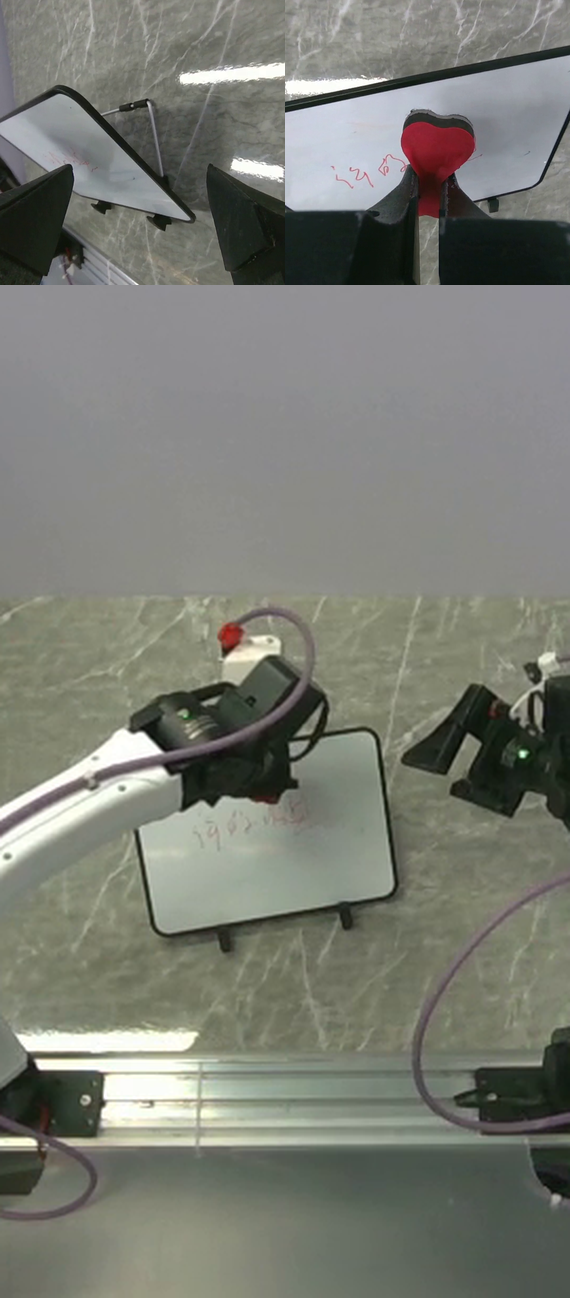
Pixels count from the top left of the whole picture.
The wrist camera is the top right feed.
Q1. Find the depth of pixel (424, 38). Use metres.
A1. I'd estimate 0.300 m.

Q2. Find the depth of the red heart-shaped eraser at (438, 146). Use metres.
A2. I'd estimate 0.116 m.

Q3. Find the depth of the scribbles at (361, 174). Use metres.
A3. I'd estimate 0.224 m.

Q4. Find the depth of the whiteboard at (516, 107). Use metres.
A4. I'd estimate 0.190 m.

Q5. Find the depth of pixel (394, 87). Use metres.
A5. I'd estimate 0.159 m.

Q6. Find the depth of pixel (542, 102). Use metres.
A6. I'd estimate 0.190 m.

